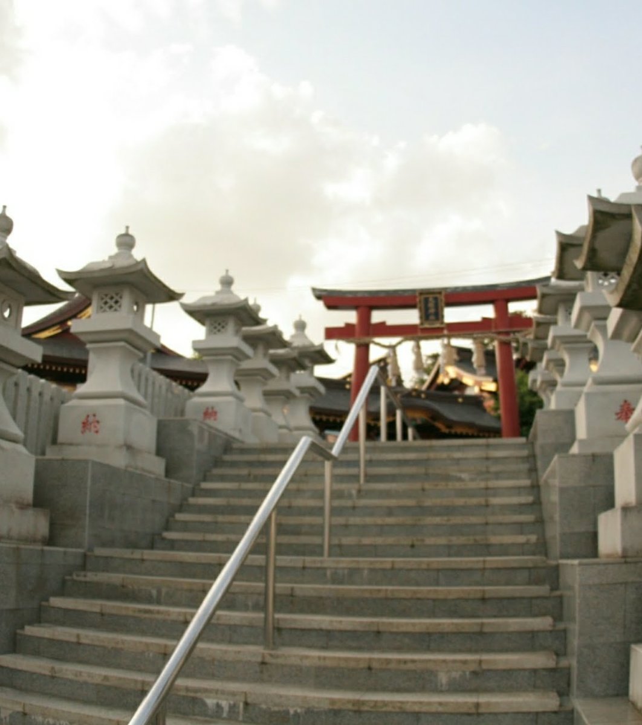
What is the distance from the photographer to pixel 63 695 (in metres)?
4.89

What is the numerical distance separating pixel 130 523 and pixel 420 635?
3030 millimetres

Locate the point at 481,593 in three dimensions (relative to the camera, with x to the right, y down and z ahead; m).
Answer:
(0.98, 1.41, 5.23)

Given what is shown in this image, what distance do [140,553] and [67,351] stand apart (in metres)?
15.1

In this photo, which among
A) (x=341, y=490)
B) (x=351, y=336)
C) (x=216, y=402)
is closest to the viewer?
(x=341, y=490)

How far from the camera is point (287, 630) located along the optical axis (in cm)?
503

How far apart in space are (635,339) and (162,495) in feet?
14.0

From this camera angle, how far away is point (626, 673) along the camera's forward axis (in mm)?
4152

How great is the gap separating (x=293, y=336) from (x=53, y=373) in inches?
348

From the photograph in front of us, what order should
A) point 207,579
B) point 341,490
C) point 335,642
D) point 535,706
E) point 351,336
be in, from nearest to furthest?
point 535,706 → point 335,642 → point 207,579 → point 341,490 → point 351,336

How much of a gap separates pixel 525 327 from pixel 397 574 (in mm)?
18656

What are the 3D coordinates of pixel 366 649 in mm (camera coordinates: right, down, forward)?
(258, 1644, 4918)

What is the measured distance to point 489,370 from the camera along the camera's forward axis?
3278 centimetres

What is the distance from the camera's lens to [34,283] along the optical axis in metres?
6.61

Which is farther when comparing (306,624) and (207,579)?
(207,579)

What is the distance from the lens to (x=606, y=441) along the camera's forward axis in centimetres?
654

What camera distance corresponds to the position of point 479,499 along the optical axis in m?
7.12

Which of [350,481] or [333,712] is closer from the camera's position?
[333,712]

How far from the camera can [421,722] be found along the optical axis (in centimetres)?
419

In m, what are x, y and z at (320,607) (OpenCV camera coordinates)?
(0.00, 1.55, 5.43)

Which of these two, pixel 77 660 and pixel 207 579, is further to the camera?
pixel 207 579

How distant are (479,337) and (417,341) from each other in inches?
67.2

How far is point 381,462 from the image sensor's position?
27.6ft
